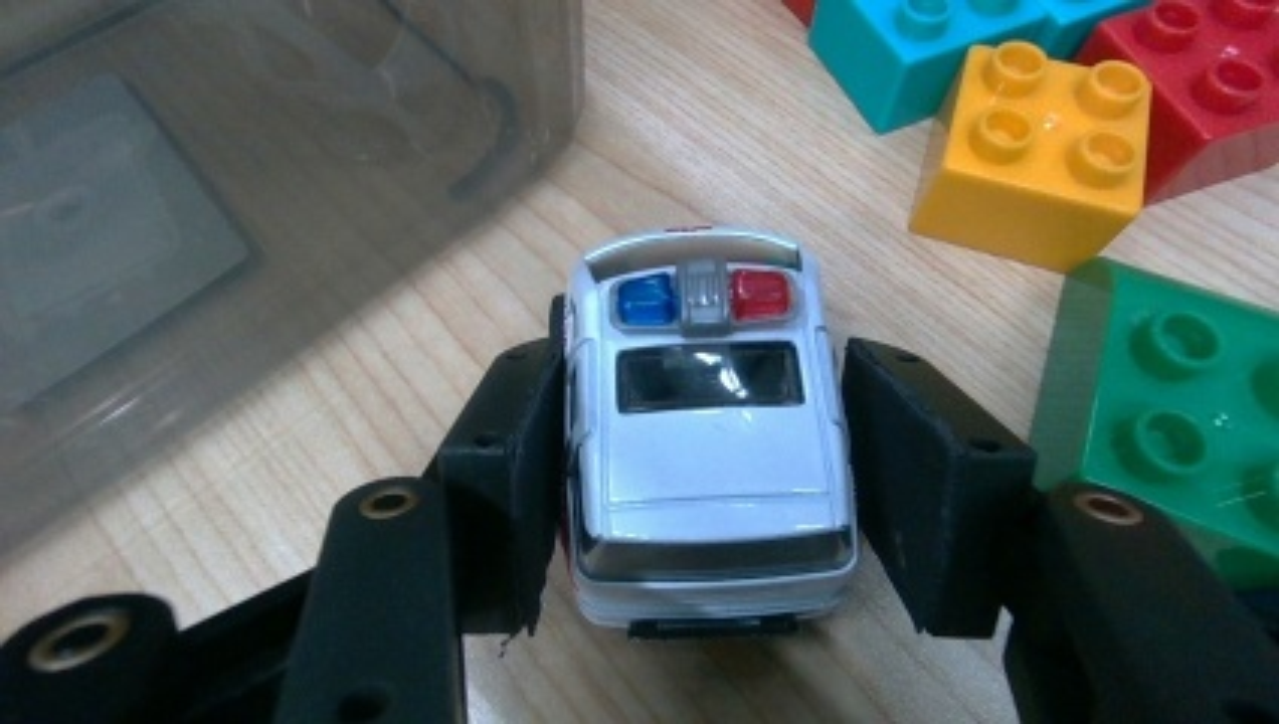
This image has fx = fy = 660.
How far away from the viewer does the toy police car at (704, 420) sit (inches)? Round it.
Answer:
3 inches
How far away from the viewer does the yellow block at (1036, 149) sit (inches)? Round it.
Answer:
4 inches
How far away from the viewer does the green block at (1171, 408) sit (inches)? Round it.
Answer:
3 inches
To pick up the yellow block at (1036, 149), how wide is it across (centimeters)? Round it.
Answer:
3 centimeters
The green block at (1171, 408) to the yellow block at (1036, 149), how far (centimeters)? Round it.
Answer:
5 centimeters
